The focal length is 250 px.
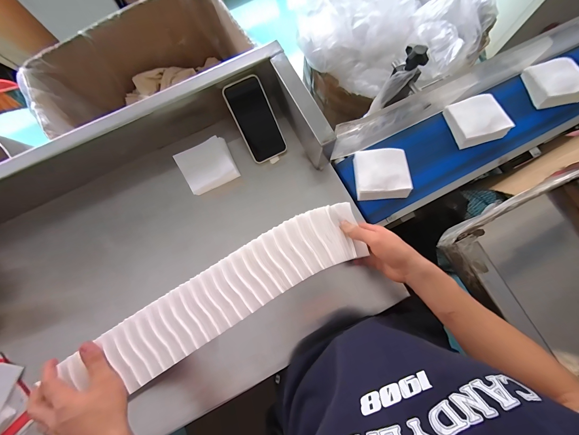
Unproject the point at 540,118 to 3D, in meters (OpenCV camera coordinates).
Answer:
(0.548, -0.216, 0.550)

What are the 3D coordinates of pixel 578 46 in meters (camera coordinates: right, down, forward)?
(0.680, -0.403, 0.594)

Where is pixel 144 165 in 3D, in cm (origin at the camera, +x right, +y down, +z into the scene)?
(-28.1, -10.2, 48.9)

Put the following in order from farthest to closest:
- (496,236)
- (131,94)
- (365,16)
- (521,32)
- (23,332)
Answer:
(521,32)
(131,94)
(365,16)
(496,236)
(23,332)

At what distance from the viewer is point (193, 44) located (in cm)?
89.3

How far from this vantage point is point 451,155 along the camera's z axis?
1.753 feet

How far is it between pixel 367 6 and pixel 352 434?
39.85 inches

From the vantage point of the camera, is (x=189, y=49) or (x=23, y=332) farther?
(x=189, y=49)

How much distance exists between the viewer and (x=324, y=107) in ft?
3.272

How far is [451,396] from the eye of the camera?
21.5 cm

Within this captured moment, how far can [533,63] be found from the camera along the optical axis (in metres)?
0.558

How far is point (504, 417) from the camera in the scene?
0.192m

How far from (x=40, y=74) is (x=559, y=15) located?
207.6cm

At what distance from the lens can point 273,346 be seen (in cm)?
46.1

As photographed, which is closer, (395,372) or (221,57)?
(395,372)

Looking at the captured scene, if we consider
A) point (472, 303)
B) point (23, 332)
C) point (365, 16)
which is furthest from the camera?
point (365, 16)

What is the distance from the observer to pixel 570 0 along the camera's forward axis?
3.662 ft

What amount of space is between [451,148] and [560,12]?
137.0 cm

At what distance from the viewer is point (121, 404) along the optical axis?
1.074 feet

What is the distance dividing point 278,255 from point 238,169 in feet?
0.747

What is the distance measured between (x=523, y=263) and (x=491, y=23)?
2.604 feet

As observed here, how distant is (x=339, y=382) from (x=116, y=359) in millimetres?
316

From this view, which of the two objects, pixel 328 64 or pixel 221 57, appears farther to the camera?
pixel 221 57
